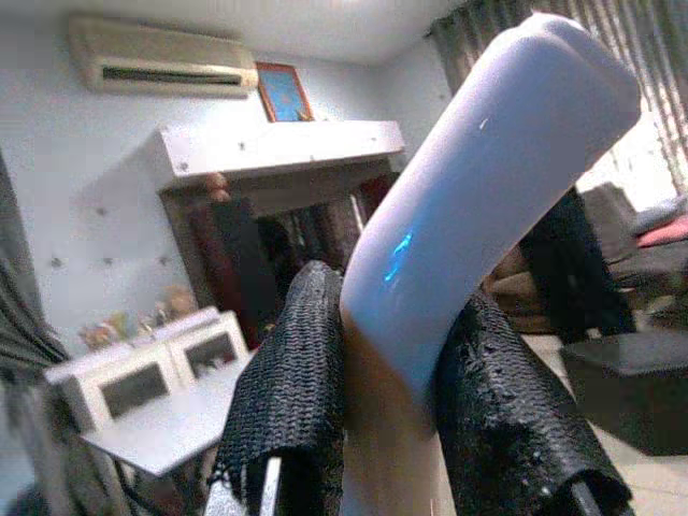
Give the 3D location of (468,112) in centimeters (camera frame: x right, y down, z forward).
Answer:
(1.9, -2.3, 6.8)

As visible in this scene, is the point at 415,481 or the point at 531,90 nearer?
the point at 531,90

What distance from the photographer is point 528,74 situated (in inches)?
2.54

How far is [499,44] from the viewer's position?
69 mm

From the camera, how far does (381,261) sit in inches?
2.86

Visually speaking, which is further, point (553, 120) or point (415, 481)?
point (415, 481)

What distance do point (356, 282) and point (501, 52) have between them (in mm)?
44

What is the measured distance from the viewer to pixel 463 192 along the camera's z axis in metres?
0.068

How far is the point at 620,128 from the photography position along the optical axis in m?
0.068

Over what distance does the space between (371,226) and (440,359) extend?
0.026 m

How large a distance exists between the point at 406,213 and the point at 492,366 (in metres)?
0.027

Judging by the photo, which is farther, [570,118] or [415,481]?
[415,481]

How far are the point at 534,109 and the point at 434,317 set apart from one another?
35 mm

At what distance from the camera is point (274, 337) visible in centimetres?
7.1

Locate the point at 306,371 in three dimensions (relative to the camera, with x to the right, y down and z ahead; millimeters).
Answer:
(-5, 16, 61)

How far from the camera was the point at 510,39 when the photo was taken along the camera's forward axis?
6.7 cm

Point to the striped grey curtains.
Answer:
[634, 63]

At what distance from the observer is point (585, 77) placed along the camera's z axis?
0.064m
